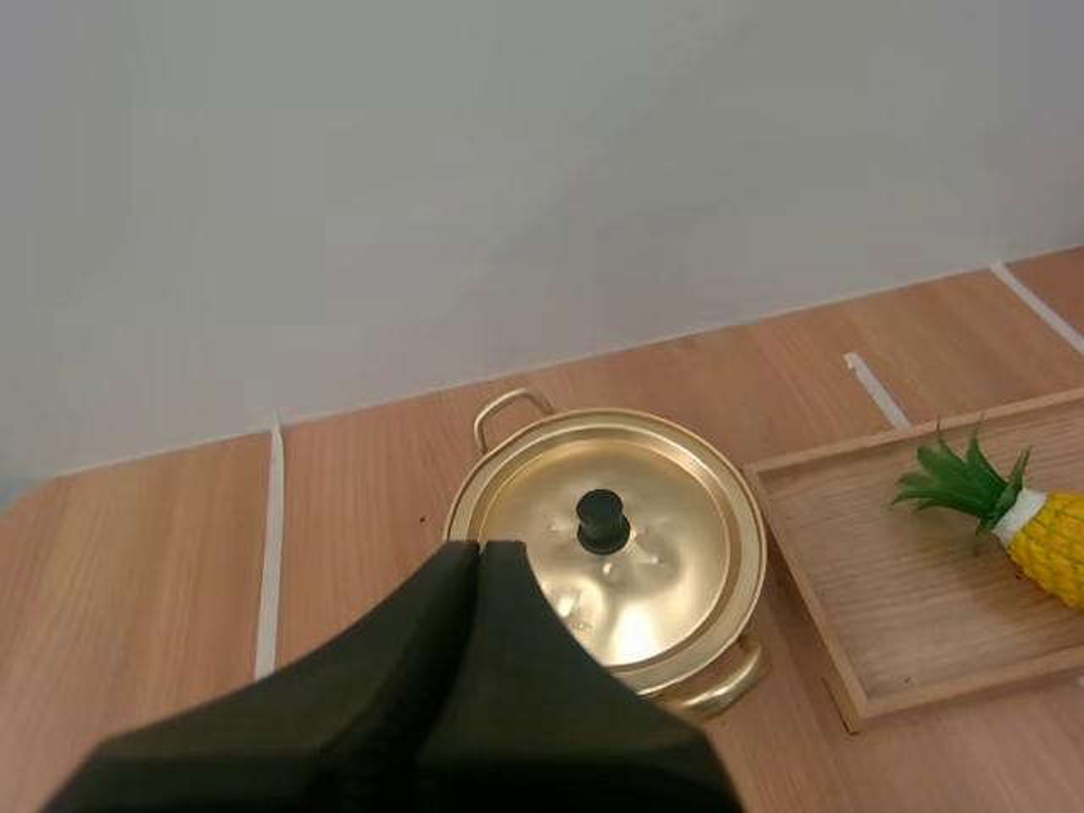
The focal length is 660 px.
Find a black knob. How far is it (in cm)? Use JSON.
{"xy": [602, 520], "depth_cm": 32.5}
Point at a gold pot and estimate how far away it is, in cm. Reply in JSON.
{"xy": [605, 568], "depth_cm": 33.6}
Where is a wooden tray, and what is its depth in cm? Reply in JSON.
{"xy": [881, 593], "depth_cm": 37.9}
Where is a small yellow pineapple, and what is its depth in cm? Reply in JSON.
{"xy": [1017, 517], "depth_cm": 35.2}
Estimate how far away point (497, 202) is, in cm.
41.7
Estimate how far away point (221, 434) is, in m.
0.516
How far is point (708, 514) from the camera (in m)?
0.358
